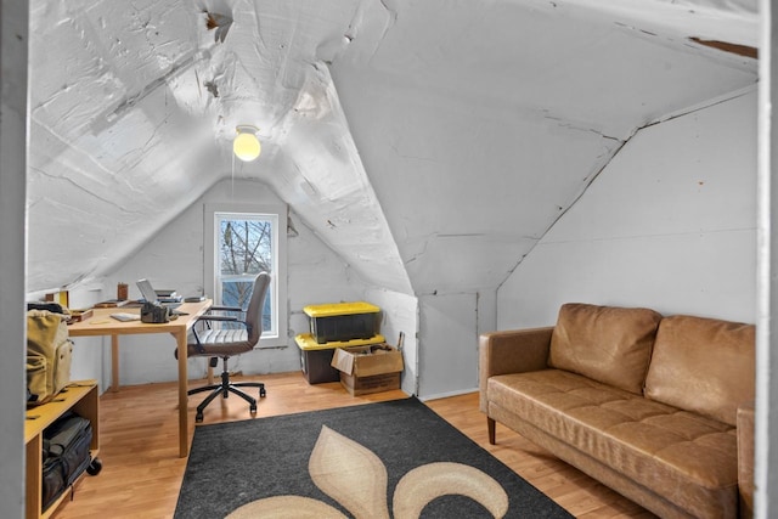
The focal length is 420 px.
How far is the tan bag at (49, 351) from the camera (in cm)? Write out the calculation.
Endpoints: (47, 310), (47, 401)
True size ≈ 37.6 cm
Size in the image = 401 − 310 = 91 px
Distance = focal length × true size ÷ size in the image = 420 × 37.6 ÷ 91 = 173.5 cm
